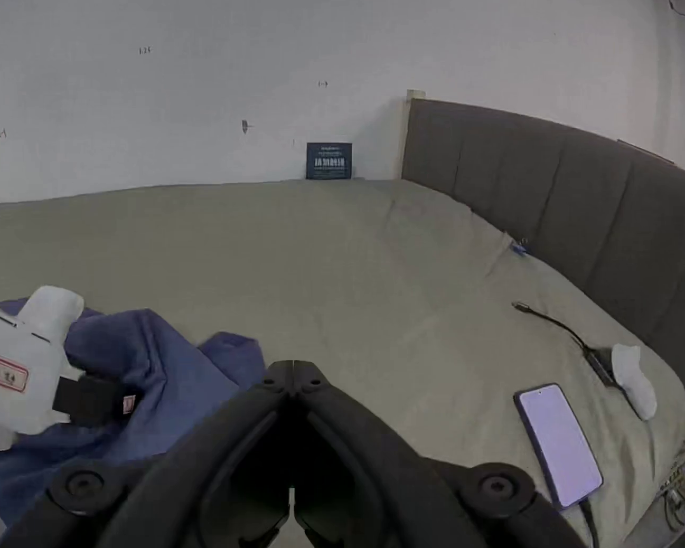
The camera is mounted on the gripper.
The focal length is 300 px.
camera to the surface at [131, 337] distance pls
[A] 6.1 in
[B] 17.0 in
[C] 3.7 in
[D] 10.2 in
[D]
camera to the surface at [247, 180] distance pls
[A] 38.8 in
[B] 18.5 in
[A]
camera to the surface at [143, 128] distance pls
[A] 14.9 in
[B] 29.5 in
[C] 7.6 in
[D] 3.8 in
[B]
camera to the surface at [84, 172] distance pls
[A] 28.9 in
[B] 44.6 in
[A]
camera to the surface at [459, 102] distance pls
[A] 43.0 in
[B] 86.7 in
[A]
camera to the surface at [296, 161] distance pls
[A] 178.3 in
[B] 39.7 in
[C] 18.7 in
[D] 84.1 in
[B]
